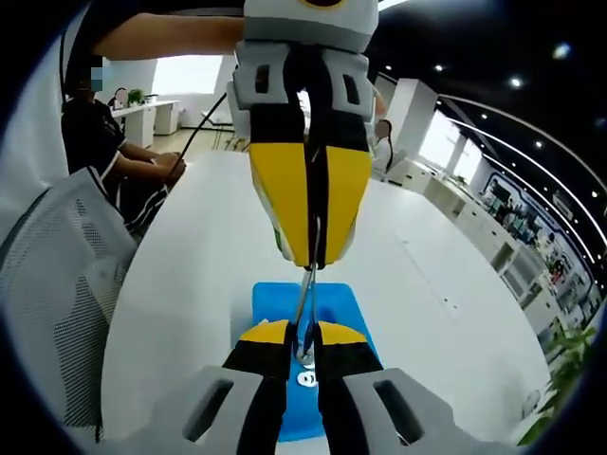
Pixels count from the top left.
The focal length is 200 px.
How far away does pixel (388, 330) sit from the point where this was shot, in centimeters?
About 26.4 centimeters.
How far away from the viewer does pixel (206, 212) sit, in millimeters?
About 365 millimeters from the camera.
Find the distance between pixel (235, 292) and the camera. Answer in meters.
The depth is 0.251 meters.
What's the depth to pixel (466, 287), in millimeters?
Somewhere near 415 millimeters.
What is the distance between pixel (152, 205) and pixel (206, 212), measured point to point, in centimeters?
About 55.2 centimeters.
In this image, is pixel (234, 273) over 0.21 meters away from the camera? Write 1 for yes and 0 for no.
1
